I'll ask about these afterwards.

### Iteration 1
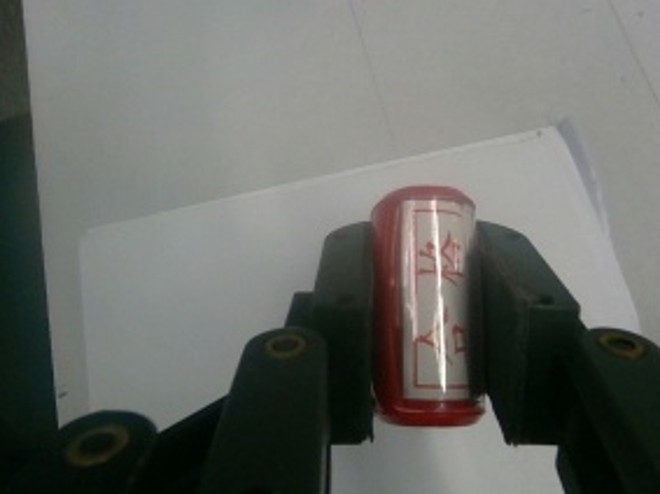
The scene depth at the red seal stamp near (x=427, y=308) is 8.6 centimeters.
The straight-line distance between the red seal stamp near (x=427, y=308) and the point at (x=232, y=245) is 7.8 centimeters.

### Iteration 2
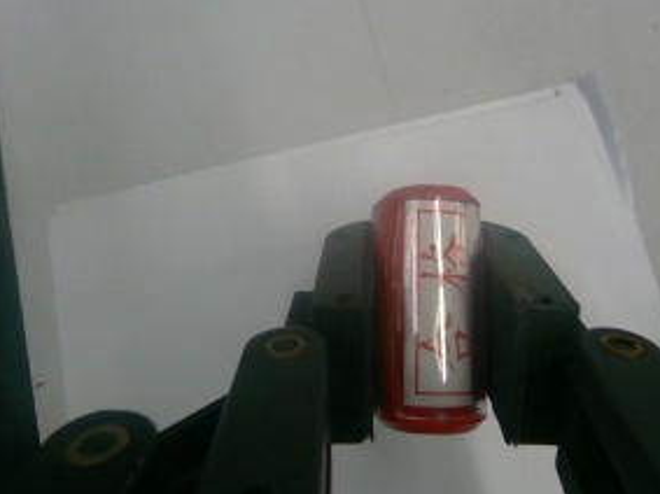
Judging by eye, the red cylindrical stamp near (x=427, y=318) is 8.5 centimeters from the camera.
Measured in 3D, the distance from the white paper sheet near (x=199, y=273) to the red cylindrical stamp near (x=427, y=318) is 7.0 centimeters.
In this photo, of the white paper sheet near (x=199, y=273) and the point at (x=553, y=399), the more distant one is the white paper sheet near (x=199, y=273).
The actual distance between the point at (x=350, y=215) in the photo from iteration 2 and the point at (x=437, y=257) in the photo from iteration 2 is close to 5.0 centimeters.

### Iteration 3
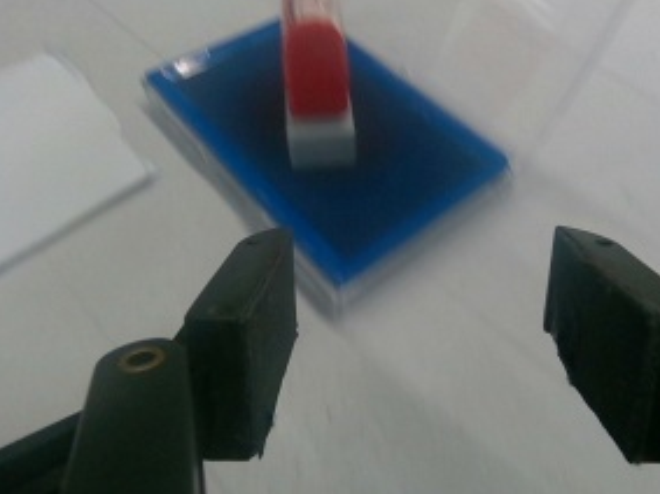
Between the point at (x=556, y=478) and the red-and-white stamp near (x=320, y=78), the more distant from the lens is the red-and-white stamp near (x=320, y=78).
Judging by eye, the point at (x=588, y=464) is 14.1 centimeters from the camera.
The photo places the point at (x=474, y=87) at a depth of 23.2 centimeters.
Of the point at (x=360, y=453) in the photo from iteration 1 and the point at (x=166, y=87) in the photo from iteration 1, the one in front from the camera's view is the point at (x=360, y=453) in the photo from iteration 1.
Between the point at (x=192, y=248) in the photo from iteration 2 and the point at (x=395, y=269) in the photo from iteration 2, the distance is 6.6 centimeters.
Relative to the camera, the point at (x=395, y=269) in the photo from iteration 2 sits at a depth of 8.9 centimeters.
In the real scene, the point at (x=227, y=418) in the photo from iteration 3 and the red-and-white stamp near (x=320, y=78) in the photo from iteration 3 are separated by 12.3 centimeters, point to point.
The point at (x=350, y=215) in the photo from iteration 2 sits 13.5 centimeters from the camera.
